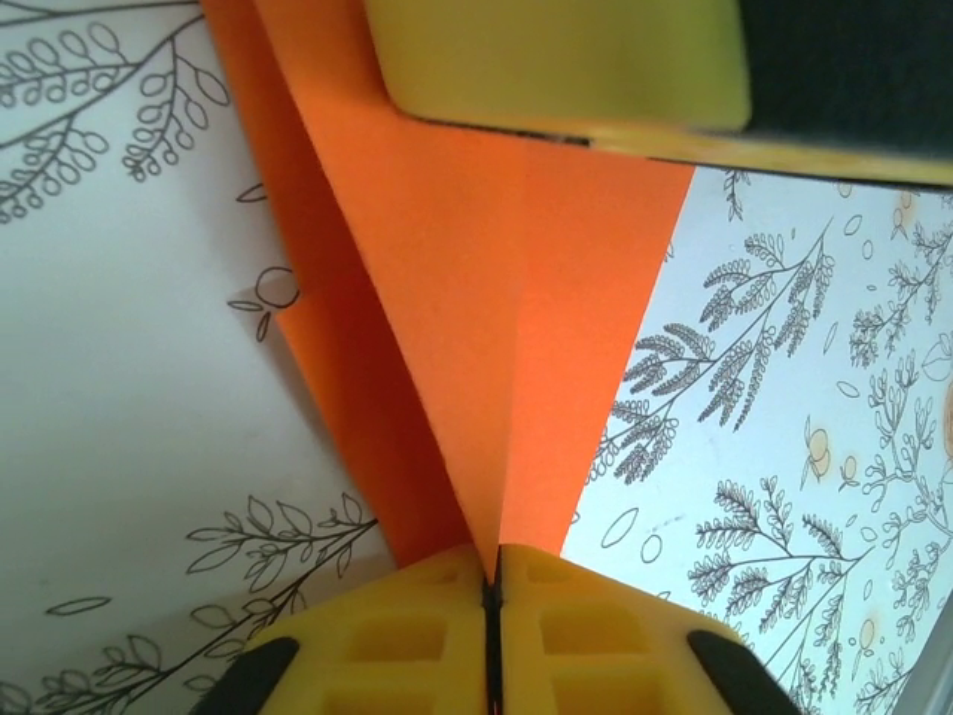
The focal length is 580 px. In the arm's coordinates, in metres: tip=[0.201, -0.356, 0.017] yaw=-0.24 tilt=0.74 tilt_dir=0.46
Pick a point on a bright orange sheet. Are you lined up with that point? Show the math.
Bright orange sheet: at (511, 252)
Going straight down, the gripper lands at: (480, 564)
Offset right in the picture ~ -0.005 m (measured parallel to the ground, though from here the point appears right of the landing spot)
Offset up in the picture ~ 0.049 m
Picture right, in the arm's axes = (cos(yaw), sin(yaw)) = (cos(-0.24), sin(-0.24)) = (0.971, -0.238)
Picture up, in the arm's axes = (-sin(yaw), cos(yaw)) = (0.238, 0.971)
Move = offset right * picture right + offset up * picture up = -0.005 * (0.971, -0.238) + 0.049 * (0.238, 0.971) = (0.007, 0.049) m
Goal = tip + move = (0.201, -0.356) + (0.007, 0.049) = (0.208, -0.307) m
Length of the move = sqrt(0.007**2 + 0.049**2) = 0.049 m
Lined up (within 0.02 m)? 0.049 >= 0.02, so no
